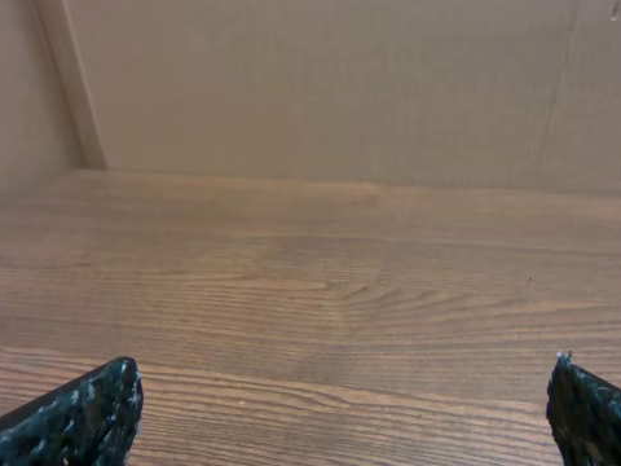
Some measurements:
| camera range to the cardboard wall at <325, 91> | 57.8 centimetres |
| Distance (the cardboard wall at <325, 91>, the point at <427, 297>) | 33.3 centimetres |
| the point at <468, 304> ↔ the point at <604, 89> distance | 35.7 centimetres |
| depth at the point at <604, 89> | 49.3 centimetres |
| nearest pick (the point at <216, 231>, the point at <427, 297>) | the point at <427, 297> |
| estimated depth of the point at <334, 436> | 26.8 centimetres |
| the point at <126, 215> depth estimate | 57.0 centimetres |
